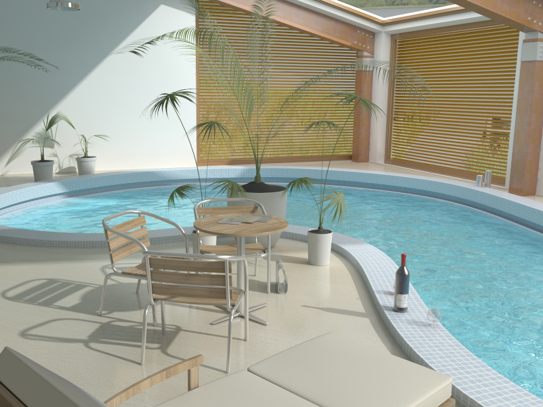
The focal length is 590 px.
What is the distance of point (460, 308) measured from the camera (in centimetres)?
543

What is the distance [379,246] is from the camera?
24.9ft

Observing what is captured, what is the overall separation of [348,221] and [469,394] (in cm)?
589

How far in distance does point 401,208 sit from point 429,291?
434 centimetres

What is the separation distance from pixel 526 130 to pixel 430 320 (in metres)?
6.75

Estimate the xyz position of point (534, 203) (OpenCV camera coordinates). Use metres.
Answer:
(3.90, 0.00, 8.89)

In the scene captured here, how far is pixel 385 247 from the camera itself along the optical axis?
24.7 feet

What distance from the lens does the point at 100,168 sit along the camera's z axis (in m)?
12.2

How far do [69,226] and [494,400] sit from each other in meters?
6.67

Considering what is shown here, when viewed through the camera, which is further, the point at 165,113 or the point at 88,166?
the point at 165,113

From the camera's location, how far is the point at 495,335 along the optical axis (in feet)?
15.8

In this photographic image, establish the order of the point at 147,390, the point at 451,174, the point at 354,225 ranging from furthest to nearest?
the point at 451,174, the point at 354,225, the point at 147,390

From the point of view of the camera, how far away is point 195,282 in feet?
11.6

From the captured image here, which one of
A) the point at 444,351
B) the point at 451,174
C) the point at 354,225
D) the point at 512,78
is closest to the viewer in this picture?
the point at 444,351

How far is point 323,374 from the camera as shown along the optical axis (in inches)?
103

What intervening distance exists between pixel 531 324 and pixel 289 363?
3212 mm

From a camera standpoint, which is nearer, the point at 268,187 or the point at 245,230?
the point at 245,230

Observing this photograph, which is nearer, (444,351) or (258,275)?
(444,351)

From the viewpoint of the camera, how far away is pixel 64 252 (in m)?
6.07

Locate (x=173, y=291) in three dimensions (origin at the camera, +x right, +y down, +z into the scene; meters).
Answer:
(-0.60, 0.55, 3.59)

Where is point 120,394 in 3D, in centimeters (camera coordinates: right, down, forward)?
(-58, 73, 221)

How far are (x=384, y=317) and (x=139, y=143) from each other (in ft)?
29.9

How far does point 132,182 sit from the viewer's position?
11580 mm
